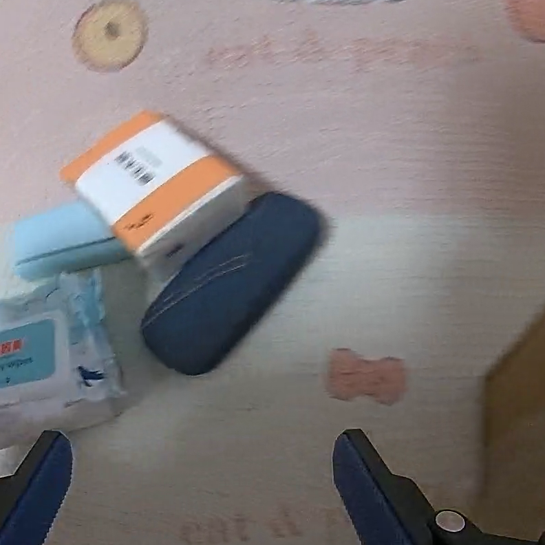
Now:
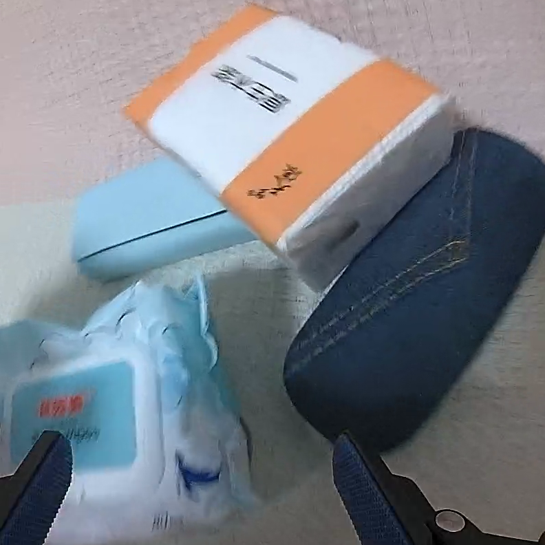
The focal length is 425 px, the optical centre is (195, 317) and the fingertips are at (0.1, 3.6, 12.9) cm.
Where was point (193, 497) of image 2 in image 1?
[88, 390]
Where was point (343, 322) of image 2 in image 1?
[173, 298]
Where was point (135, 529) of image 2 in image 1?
[52, 409]
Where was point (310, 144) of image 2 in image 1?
[161, 202]
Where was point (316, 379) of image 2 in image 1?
[159, 330]
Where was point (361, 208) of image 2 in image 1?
[185, 236]
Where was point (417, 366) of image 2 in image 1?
[216, 326]
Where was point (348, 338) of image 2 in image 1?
[176, 307]
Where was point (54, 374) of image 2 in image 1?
[1, 329]
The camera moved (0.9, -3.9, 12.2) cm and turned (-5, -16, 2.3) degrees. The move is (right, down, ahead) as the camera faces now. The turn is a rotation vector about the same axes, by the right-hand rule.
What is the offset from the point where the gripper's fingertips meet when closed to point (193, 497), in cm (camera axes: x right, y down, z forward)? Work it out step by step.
Same point in image 1: (88, 390)
Lens distortion: large, but it has little effect on this depth
Without the rotation = (88, 390) rotated by (5, 16, -2.3) degrees = (212, 352)
Shift in y = 352 - 497 = -145 px
Pixels from centre = 352 - 317 = 35 px
Depth = (focal length * move down - pixels from centre * move ahead) / shift = (425 * (-3.9) - 35 * 12.2) / (-145) = (-1657.5 - 427) / (-145) = -2084.5 / (-145) = 14.4 cm
Right of the camera: about -0.1 cm
Down from the camera: about 6.5 cm
From the fingertips = (right, down, depth) - fingertips = (-0.1, 6.5, 14.4) - (0.1, 3.6, 12.9) = (-0.2, 2.9, 1.5) cm
Would closing now pinch that exact spot? no
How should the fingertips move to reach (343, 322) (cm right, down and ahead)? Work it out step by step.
Same point in image 1: (173, 298)
Lens distortion: small
Without the rotation = (173, 298) rotated by (5, 16, -2.3) degrees = (292, 258)
Shift in y = 258 - 322 = -64 px
Pixels from centre = 258 - 317 = -59 px
Depth = (focal length * move down - pixels from centre * move ahead) / shift = (425 * (-3.9) - (-59) * 12.2) / (-64) = (-1657.5 - (-719.8)) / (-64) = -937.7 / (-64) = 14.7 cm
Right of the camera: about 5.3 cm
Down from the camera: about 0.2 cm
From the fingertips = (right, down, depth) - fingertips = (5.3, 0.2, 14.7) - (0.1, 3.6, 12.9) = (5.2, -3.4, 1.8) cm
Would closing now pinch that exact spot? no
